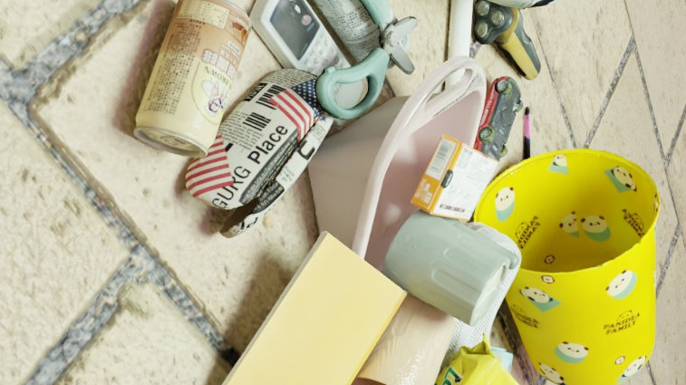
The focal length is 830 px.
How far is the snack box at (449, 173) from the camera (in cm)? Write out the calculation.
Endpoints: (472, 147), (438, 216)
Actual span ≈ 8.0 cm
Apparent span = √((472 − 438)² + (216 − 147)²) = 77 px
Distance = focal length × actual span ÷ apparent span = 830 × 8.0 ÷ 77 = 86.2 cm
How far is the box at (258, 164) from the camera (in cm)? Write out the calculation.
Endpoints: (316, 76), (209, 204)
Actual span ≈ 14.2 cm
Apparent span = √((316 − 209)² + (204 − 76)²) = 167 px
Distance = focal length × actual span ÷ apparent span = 830 × 14.2 ÷ 167 = 70.6 cm
